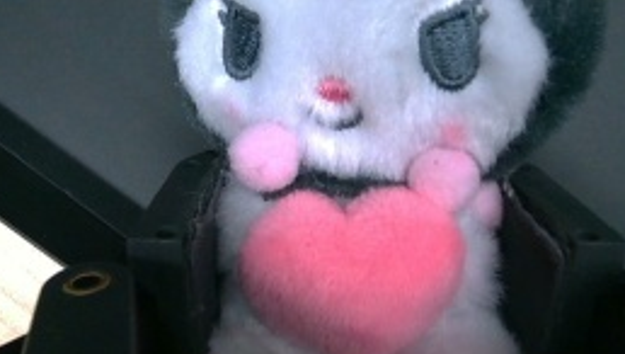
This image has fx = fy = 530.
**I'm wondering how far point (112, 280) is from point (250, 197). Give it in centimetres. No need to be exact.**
2 centimetres

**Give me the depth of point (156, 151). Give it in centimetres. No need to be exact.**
12 centimetres

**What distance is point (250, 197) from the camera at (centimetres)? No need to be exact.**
8 centimetres

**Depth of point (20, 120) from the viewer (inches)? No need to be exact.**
5 inches

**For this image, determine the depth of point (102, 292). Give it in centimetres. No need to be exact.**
6 centimetres

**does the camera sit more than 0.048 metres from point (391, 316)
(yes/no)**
yes

